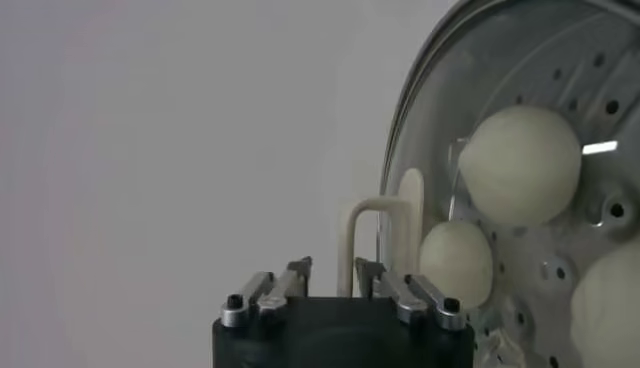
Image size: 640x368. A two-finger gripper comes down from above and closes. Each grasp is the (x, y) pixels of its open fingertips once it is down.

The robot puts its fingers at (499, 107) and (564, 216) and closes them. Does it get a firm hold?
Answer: Yes

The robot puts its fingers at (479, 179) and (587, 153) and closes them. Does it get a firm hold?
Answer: Yes

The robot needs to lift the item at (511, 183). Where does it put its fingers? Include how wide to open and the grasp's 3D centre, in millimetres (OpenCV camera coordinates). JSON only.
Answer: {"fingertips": [[520, 235], [525, 94]], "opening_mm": 89, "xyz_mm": [128, -13, 207]}

